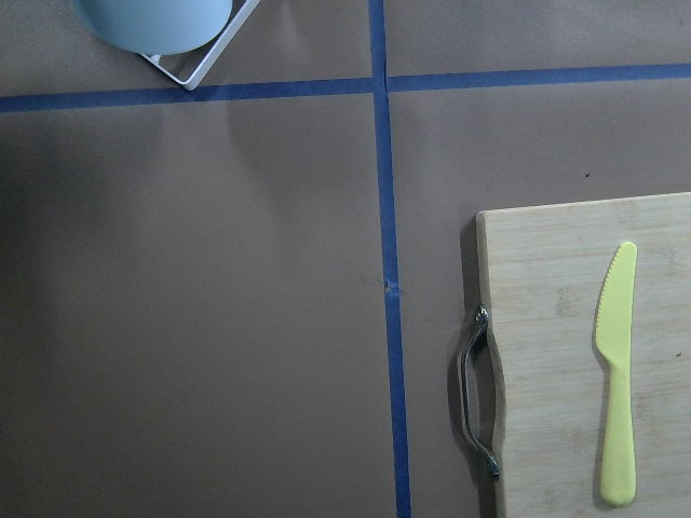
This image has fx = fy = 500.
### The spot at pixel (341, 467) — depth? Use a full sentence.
Measured from the camera, the spot at pixel (341, 467) is 334 mm away.

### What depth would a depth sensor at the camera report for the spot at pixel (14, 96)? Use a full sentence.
Judging by eye, the spot at pixel (14, 96) is 316 mm from the camera.

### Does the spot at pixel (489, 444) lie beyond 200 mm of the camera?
yes

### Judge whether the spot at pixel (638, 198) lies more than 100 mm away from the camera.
yes

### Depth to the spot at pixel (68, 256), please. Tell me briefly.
The depth at the spot at pixel (68, 256) is 320 mm.

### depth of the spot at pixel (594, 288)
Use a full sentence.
The photo places the spot at pixel (594, 288) at a depth of 321 mm.

